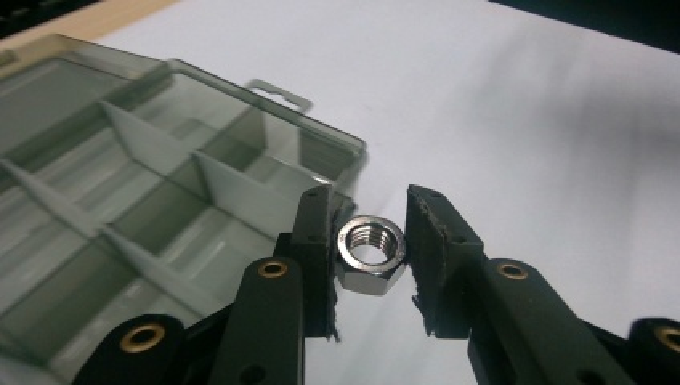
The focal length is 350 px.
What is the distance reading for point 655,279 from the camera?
189 millimetres

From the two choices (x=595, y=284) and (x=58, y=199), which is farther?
(x=595, y=284)

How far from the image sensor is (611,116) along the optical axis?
27.8 cm

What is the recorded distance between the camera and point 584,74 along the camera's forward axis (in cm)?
31.2

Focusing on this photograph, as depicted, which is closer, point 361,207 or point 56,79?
point 361,207

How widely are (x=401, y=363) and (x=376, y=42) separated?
265 mm

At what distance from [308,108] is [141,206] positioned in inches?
5.47

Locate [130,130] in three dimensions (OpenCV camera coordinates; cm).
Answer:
(-10.9, -3.2, 18.0)

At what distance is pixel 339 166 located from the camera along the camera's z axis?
188mm

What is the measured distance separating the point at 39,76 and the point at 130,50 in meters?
0.063

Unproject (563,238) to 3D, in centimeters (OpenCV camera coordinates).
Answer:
(12.9, 2.6, 20.0)

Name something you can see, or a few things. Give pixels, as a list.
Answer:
- nut [369, 254]

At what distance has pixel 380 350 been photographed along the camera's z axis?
6.04 inches

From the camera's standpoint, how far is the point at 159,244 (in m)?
0.166

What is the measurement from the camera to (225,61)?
0.903 feet

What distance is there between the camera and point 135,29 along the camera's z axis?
0.965 feet

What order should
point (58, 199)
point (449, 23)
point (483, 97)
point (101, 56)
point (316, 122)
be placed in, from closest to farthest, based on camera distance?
point (58, 199), point (316, 122), point (101, 56), point (483, 97), point (449, 23)

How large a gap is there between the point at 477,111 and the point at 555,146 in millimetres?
60
